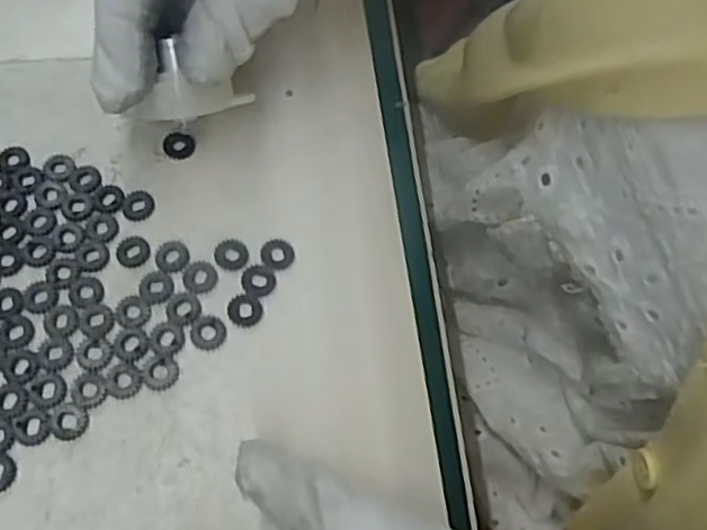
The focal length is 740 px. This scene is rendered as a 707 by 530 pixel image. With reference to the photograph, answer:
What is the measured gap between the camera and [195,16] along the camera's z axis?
0.715ft

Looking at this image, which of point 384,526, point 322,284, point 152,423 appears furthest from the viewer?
point 322,284

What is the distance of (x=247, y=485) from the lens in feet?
0.599

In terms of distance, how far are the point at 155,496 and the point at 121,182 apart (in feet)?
0.334

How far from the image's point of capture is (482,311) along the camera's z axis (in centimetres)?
36.1

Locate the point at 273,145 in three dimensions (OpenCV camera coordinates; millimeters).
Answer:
(-29, -42, 256)

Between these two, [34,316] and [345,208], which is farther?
[345,208]

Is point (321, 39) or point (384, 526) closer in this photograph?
point (384, 526)

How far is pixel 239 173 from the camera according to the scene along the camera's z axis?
248mm

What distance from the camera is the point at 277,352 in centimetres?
22.2

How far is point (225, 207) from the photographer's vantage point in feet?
0.790

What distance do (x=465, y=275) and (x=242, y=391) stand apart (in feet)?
0.520

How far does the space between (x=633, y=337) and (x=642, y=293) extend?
0.055 feet

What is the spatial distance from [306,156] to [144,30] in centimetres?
7.1

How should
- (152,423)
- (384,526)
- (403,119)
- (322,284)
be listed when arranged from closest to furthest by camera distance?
(384,526) < (152,423) < (322,284) < (403,119)

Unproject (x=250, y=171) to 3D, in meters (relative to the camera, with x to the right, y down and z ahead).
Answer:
(-0.036, -0.032, 0.250)

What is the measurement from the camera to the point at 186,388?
0.704ft

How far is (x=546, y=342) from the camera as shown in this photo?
32.7cm

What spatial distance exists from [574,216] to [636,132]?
0.129 feet

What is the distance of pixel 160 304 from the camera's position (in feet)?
0.734

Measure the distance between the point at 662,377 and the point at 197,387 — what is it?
0.142 meters

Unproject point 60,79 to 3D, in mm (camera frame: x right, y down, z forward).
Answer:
(-106, -67, 255)

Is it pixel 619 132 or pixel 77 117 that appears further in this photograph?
pixel 77 117
